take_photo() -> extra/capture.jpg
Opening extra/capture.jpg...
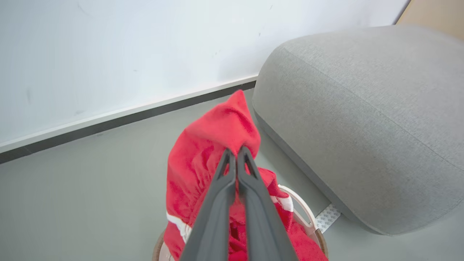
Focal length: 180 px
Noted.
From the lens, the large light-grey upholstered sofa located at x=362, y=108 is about 35.0 centimetres away.
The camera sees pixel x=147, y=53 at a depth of 51.7 centimetres.
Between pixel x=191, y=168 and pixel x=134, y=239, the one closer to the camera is pixel x=191, y=168.
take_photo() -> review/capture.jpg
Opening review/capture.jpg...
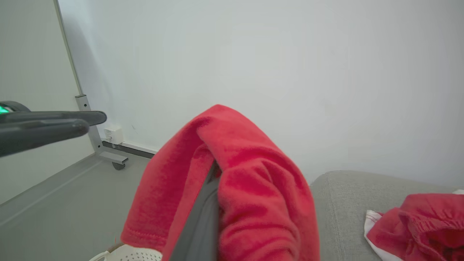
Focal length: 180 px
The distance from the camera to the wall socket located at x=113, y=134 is 94.9 centimetres.
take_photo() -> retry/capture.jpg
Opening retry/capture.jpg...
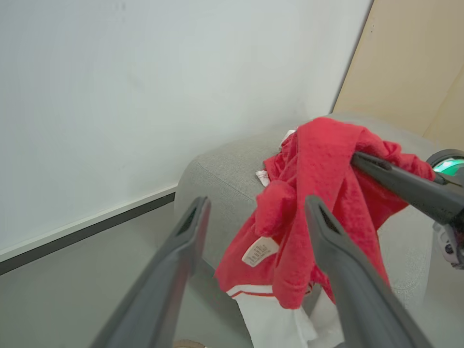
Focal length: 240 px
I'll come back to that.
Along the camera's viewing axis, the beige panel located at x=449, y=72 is 107.9 centimetres out.
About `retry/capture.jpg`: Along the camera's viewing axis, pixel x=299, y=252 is 13.3 centimetres out.
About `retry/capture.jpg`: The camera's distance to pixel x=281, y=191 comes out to 14.7 centimetres.
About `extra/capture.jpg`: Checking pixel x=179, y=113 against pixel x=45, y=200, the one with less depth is pixel x=45, y=200.
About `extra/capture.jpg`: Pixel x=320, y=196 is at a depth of 55.3 centimetres.
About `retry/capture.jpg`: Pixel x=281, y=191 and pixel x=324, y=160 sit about 3.5 centimetres from each other.
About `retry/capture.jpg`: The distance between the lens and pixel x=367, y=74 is 137.3 centimetres.
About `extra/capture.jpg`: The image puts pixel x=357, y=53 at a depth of 41.8 centimetres.
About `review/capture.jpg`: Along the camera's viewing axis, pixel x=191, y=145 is 10.3 centimetres out.
